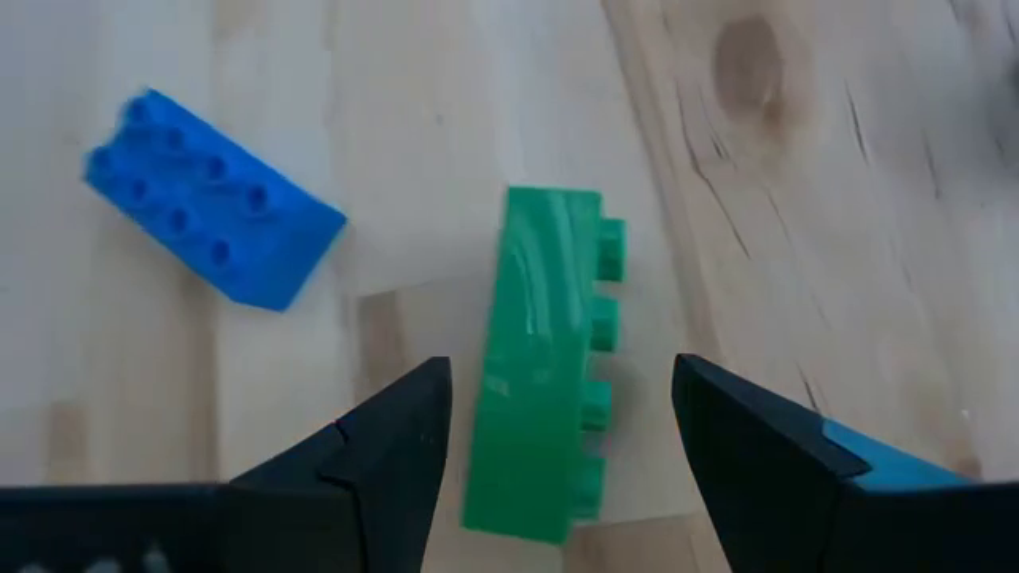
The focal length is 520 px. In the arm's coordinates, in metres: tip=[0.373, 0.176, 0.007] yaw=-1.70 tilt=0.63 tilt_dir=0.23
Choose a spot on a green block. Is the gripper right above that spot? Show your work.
Green block: at (548, 358)
Where the gripper would land: (569, 375)
Error right in the image ≈ -0.002 m
Error up in the image ≈ 0.003 m
Image right, in the arm's axes = (cos(yaw), sin(yaw)) = (cos(-1.70), sin(-1.70)) = (-0.129, -0.992)
Image up, in the arm's axes = (-sin(yaw), cos(yaw)) = (0.992, -0.129)
Move = error right · image right + error up · image up = -0.002 · (-0.129, -0.992) + 0.003 · (0.992, -0.129) = (0.003, 0.002) m
Goal = tip + move = (0.373, 0.176) + (0.003, 0.002) = (0.376, 0.178) m
Length of the move = √(0.003² + 0.002²) = 0.004 m
Lined up (within 0.02 m)? 0.004 < 0.02, so yes
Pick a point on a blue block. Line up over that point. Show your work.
Blue block: at (209, 201)
Where the gripper would land: (569, 375)
Error right in the image ≈ -0.088 m
Error up in the image ≈ 0.043 m
Image right, in the arm's axes = (cos(yaw), sin(yaw)) = (cos(-1.70), sin(-1.70)) = (-0.129, -0.992)
Image up, in the arm's axes = (-sin(yaw), cos(yaw)) = (0.992, -0.129)
Move = error right · image right + error up · image up = -0.088 · (-0.129, -0.992) + 0.043 · (0.992, -0.129) = (0.054, 0.082) m
Goal = tip + move = (0.373, 0.176) + (0.054, 0.082) = (0.427, 0.258) m
Length of the move = √(0.054² + 0.082²) = 0.098 m
Lined up before moving (within 0.02 m)? 0.098 ≥ 0.02, so no
